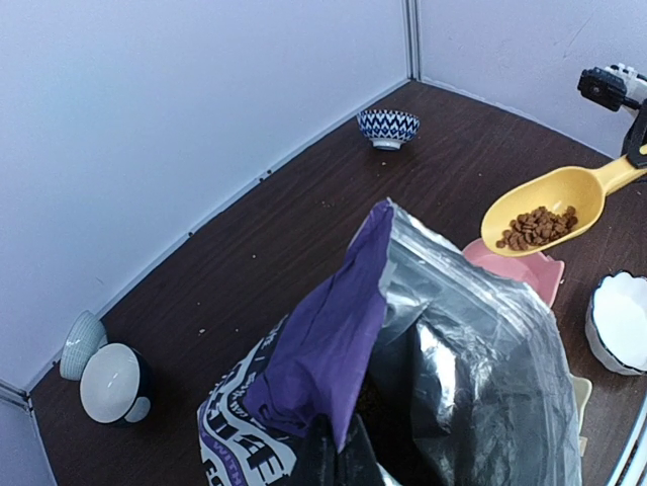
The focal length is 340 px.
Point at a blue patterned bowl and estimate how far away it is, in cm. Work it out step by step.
Location: (387, 129)
Edge pixels: (360, 130), (418, 130)
Size in pixels = 418 - 360 = 58 px
Physical size ≈ 10.2 cm
Depth = focal length · physical size / size in pixels = 340 · 10.2 / 58 = 59.8 cm
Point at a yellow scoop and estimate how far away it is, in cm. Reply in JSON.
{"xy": [580, 187], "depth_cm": 23.9}
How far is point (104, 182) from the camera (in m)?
0.435
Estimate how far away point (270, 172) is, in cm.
65.7
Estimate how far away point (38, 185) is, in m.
0.354
